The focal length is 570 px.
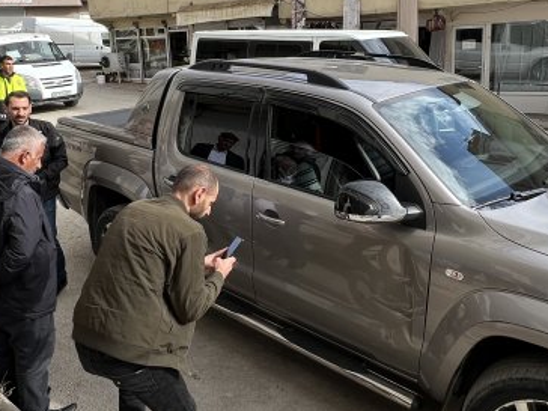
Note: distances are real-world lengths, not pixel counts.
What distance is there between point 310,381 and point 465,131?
1.71 metres

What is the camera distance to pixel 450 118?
10.3ft

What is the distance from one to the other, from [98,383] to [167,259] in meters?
1.76

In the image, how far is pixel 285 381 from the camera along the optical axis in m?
3.51

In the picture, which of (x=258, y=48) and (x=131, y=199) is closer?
(x=131, y=199)

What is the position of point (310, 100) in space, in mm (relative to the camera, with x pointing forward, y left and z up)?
(3107, -199, 581)

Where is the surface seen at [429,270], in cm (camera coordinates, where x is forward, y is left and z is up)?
(256, -68, -28)

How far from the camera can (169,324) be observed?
2174 millimetres

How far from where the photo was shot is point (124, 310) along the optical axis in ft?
6.89

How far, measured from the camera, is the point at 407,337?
2.73 m

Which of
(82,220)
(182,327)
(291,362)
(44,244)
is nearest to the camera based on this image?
(182,327)

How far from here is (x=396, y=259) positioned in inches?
105

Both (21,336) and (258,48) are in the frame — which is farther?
(258,48)

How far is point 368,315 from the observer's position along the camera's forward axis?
2850 mm

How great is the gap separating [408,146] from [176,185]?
3.82 ft

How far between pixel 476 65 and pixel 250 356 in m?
12.2

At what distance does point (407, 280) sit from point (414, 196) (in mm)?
387

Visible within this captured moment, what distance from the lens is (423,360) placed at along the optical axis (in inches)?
106

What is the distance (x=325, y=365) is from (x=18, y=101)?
10.7 ft

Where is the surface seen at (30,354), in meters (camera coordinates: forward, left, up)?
(2.83, 1.21, -0.73)

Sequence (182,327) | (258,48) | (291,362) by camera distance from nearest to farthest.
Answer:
(182,327) < (291,362) < (258,48)

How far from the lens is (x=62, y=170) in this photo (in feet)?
15.1

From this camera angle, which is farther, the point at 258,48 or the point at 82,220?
the point at 258,48
